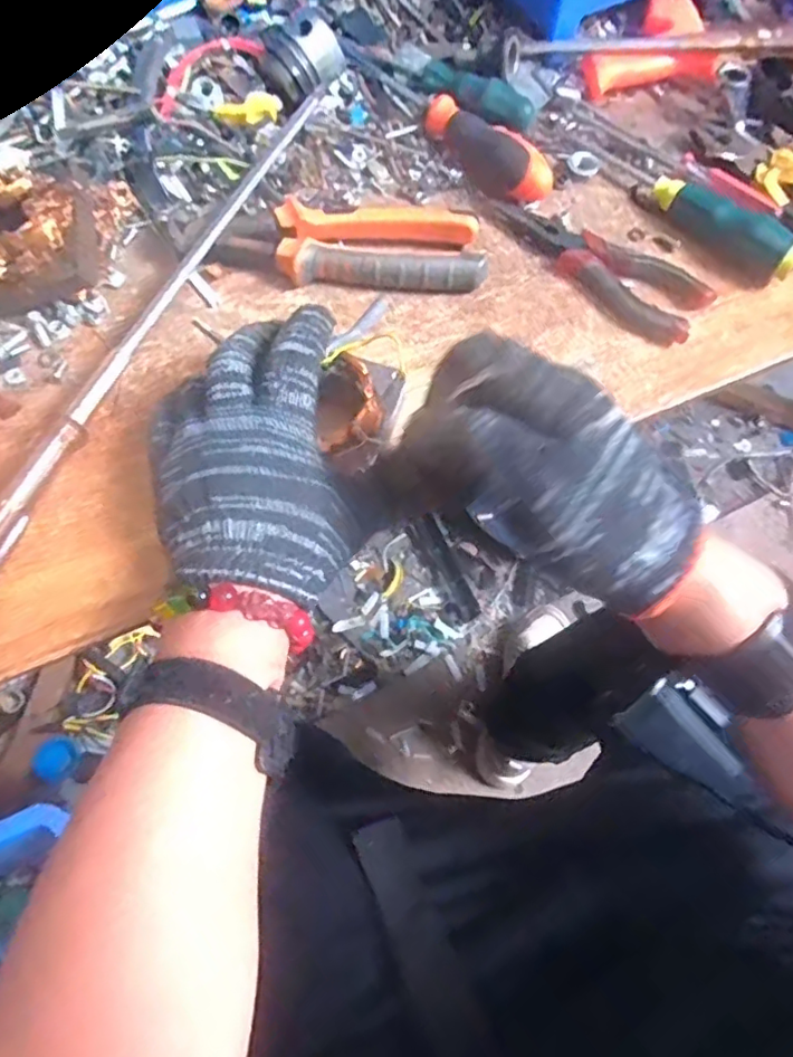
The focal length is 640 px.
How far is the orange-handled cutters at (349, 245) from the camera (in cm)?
41.1
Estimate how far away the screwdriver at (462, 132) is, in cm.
45.4
